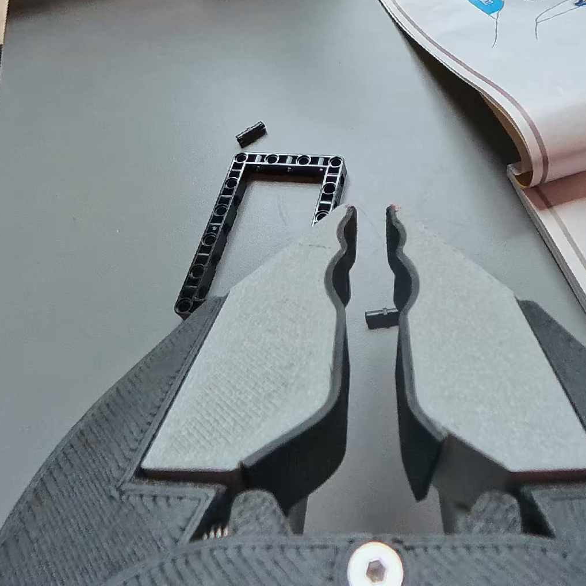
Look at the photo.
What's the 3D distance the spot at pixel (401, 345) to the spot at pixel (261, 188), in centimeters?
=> I'd say 16 centimeters.
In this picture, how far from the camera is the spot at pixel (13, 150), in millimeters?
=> Estimated at 287 millimeters.
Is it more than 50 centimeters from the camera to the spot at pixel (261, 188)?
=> No
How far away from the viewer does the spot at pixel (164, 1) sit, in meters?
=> 0.33 meters, roughly.
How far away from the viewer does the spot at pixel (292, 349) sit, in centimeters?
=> 9 centimeters from the camera.
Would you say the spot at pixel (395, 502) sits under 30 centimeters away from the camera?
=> Yes
